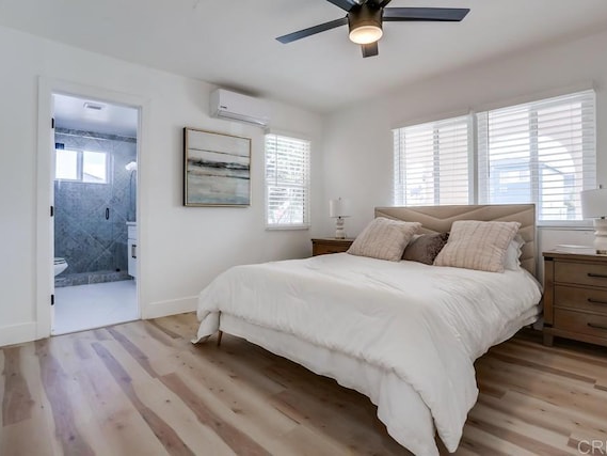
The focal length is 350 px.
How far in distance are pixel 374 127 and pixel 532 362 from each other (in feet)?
10.0

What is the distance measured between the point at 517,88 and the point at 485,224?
1.39 meters

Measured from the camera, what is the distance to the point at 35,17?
2.61m

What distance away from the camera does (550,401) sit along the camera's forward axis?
1921 millimetres

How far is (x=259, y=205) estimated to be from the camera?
14.5 feet

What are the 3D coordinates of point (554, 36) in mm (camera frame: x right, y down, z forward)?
(2100, -1601, 2904)

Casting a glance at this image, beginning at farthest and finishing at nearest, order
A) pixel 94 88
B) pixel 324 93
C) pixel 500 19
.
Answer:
pixel 324 93 → pixel 94 88 → pixel 500 19

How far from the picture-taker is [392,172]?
14.0ft

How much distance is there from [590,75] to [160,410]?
401cm

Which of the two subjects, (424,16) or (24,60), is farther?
(24,60)

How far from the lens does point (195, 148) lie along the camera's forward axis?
12.4 feet

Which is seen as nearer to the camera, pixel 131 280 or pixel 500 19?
pixel 500 19

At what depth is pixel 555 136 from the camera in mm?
3084

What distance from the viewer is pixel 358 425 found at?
5.63 feet

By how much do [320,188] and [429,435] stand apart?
3999 millimetres

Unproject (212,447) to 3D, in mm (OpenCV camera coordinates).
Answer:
(-401, 970, 1529)

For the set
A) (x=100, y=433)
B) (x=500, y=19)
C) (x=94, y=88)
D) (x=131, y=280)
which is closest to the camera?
(x=100, y=433)

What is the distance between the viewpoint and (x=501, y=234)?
2.80 metres

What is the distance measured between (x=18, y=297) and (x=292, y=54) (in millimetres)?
3148

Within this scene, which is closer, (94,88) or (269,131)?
(94,88)

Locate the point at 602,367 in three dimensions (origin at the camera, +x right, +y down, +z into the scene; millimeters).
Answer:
(2022, 945, 2348)

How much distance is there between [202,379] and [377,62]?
124 inches

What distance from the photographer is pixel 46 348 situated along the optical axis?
2.69m
